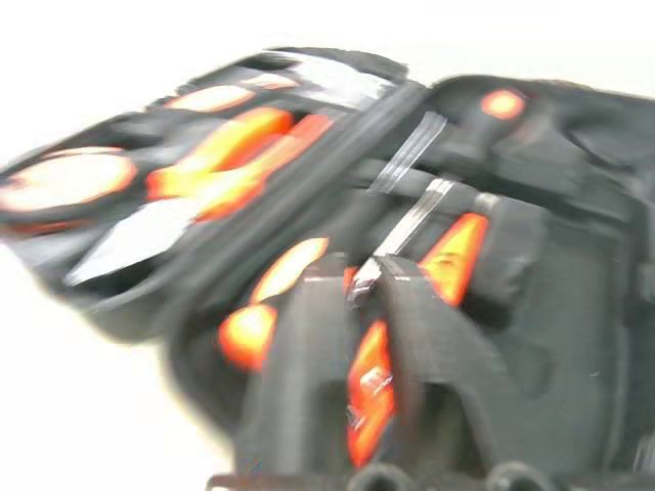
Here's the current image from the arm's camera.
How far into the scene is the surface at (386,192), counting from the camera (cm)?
Maybe 17.7 centimetres.

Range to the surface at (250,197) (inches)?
6.7 inches from the camera.

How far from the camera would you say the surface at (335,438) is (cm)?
Around 6.4 centimetres.

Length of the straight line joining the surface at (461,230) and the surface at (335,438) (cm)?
11.1 centimetres or so.

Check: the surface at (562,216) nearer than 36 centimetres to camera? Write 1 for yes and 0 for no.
1

